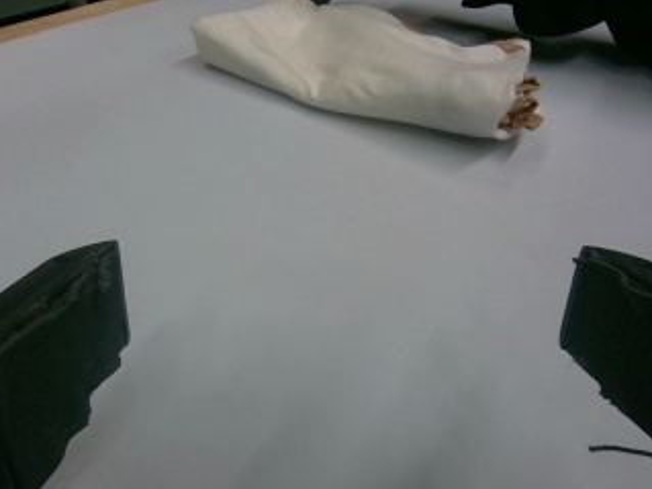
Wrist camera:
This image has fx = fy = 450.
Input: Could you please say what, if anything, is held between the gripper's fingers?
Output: The gripper isn't holding anything; its fingers are open and the space between them is empty.
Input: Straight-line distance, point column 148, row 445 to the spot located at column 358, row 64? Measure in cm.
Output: 23.4 cm
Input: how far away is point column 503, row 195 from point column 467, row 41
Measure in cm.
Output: 20.5 cm
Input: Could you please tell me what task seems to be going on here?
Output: The open gripper seems to be positioned over a work surface, perhaps to pick up or handle a soft item.
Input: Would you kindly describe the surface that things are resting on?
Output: A plain, pale grey-white tabletop
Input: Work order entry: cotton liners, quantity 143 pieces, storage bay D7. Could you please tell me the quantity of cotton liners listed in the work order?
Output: The work order lists 143 pieces of cotton liners.
